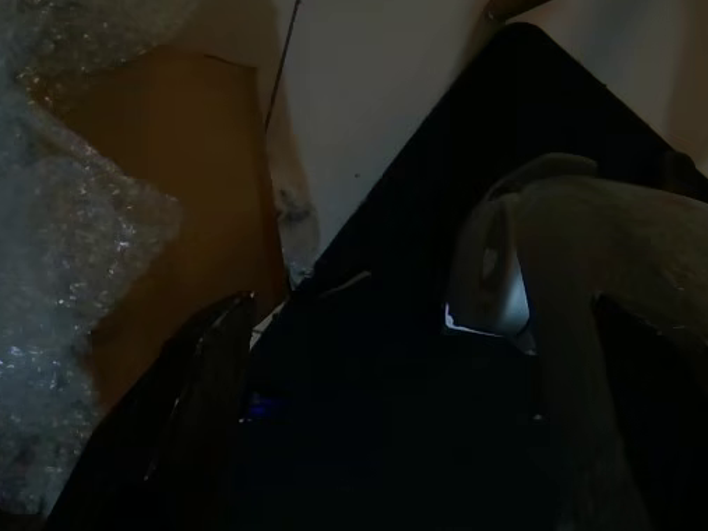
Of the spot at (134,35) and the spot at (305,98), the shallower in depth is the spot at (134,35).
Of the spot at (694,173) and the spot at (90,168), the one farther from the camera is the spot at (694,173).
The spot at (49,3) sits 288mm from the camera.
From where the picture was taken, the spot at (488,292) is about 320mm away.
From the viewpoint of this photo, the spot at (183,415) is 78mm away.
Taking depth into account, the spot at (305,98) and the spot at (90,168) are 346mm apart.
